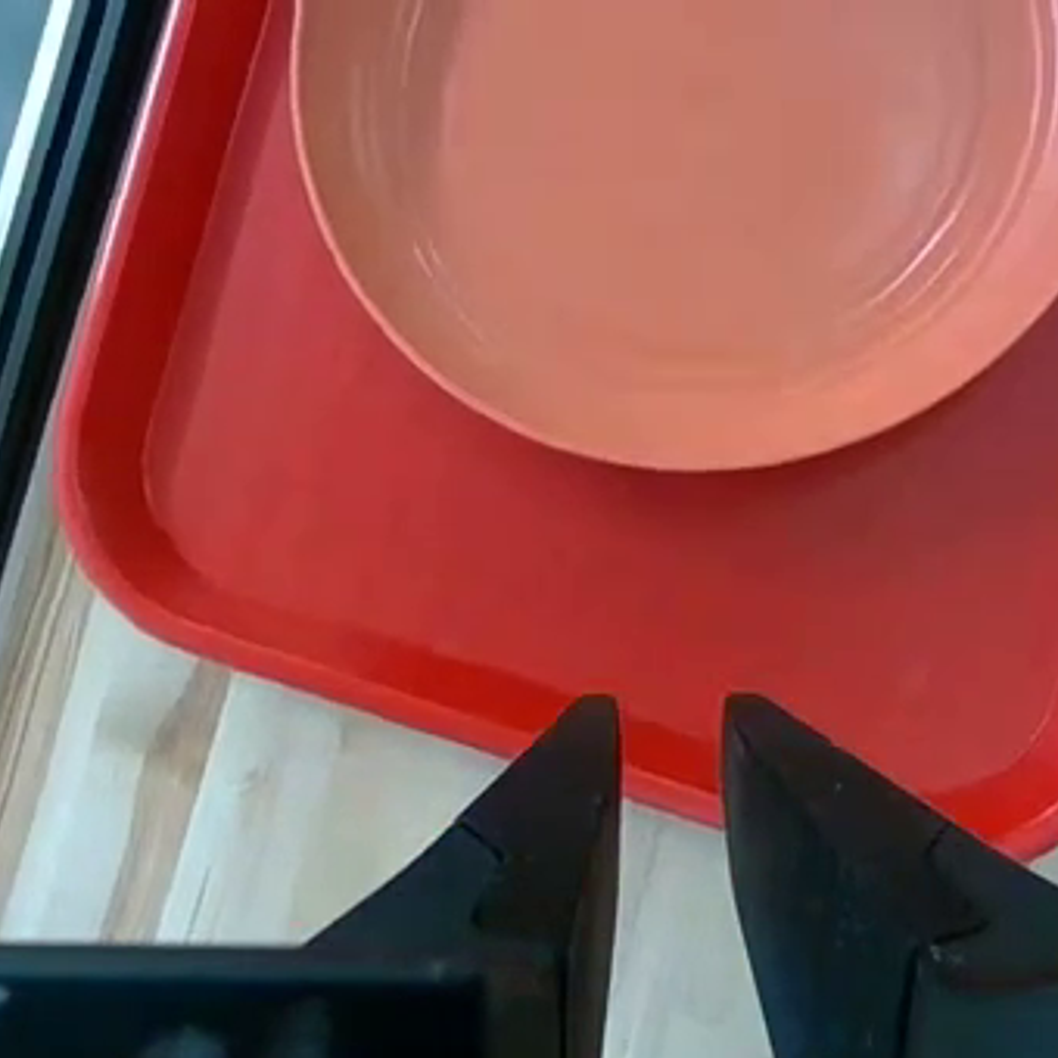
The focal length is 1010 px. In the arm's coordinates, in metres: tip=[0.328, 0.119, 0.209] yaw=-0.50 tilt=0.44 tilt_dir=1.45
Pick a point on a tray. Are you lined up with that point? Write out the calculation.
Tray: pixel (925, 580)
Going straight down, the gripper lands at: (740, 665)
Gap right in the image ≈ 0.058 m
Gap up in the image ≈ 0.027 m
Image right, in the arm's axes = (cos(yaw), sin(yaw)) = (cos(-0.50), sin(-0.50)) = (0.878, -0.479)
Image up, in the arm's axes = (-sin(yaw), cos(yaw)) = (0.479, 0.878)
Move = gap right * image right + gap up * image up = 0.058 * (0.878, -0.479) + 0.027 * (0.479, 0.878) = (0.064, -0.004) m
Target = tip + move = (0.328, 0.119) + (0.064, -0.004) = (0.392, 0.115) m
Distance to move = sqrt(0.064^2 + (-0.004)^2) = 0.064 m
Lined up (within 0.02 m)? 0.064 >= 0.02, so no
